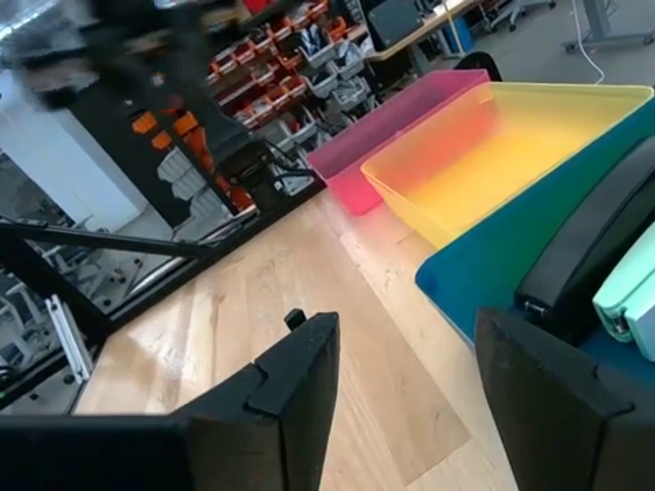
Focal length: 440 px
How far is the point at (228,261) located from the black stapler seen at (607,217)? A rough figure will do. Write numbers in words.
sixty centimetres
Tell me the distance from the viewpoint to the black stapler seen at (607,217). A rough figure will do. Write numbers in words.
twenty-five centimetres
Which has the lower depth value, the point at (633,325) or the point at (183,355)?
the point at (633,325)
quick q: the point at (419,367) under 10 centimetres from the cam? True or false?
false
